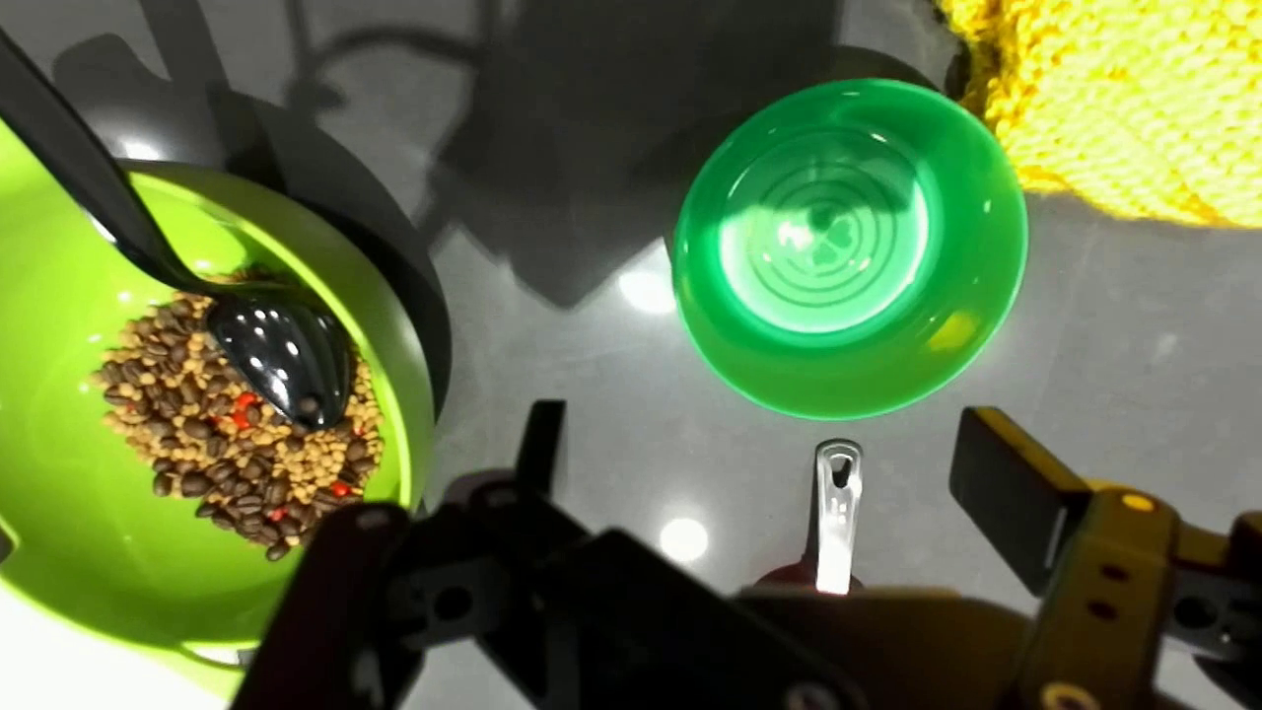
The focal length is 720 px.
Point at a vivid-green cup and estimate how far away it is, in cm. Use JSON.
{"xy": [848, 259], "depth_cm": 29.3}
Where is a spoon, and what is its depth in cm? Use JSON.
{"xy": [273, 326], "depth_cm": 27.9}
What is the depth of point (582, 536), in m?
0.105
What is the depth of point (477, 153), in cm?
29.2
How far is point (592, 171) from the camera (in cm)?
29.2
